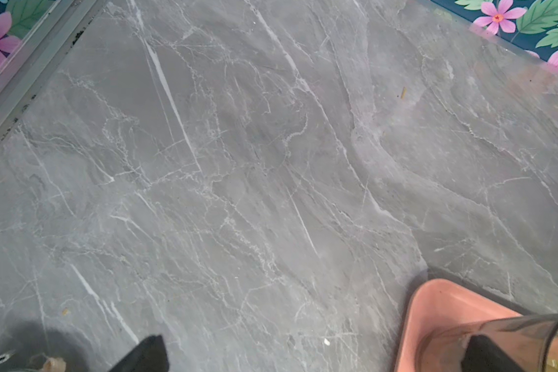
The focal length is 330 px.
| the salmon-pink plastic tray at pixel <445, 305> forward separation from the gripper tips along the gripper's pointing direction | 16.0 cm |
| required lateral move for the salmon-pink plastic tray at pixel <445, 305> | Right |
